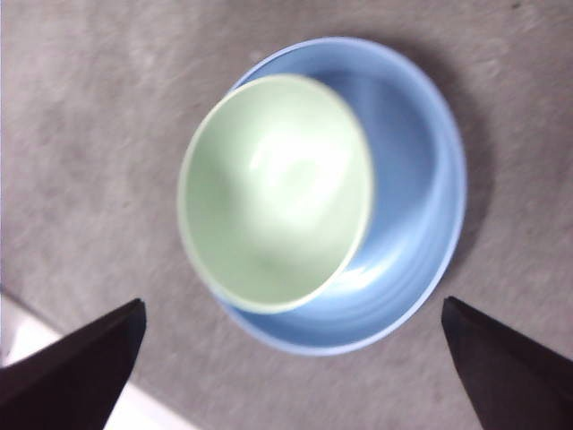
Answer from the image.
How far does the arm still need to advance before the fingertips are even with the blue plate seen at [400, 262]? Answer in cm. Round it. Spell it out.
Twelve centimetres
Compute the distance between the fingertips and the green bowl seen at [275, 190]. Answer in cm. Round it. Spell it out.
Eighteen centimetres
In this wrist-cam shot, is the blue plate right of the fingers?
Yes
